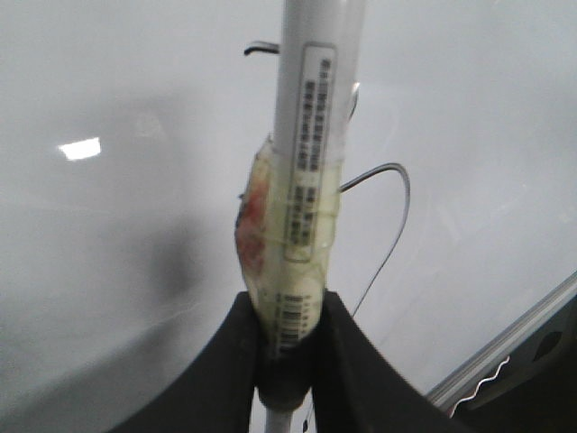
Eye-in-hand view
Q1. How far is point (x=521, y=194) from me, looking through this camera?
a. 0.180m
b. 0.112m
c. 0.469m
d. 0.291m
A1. d.

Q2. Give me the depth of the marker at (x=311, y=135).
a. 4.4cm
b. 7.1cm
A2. b.

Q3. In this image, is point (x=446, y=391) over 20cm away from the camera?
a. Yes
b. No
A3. a.

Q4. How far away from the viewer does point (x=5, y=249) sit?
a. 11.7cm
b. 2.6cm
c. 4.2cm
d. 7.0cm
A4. a.

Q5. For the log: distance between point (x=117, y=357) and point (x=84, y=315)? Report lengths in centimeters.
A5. 2.0cm

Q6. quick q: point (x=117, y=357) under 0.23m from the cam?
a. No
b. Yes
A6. b.

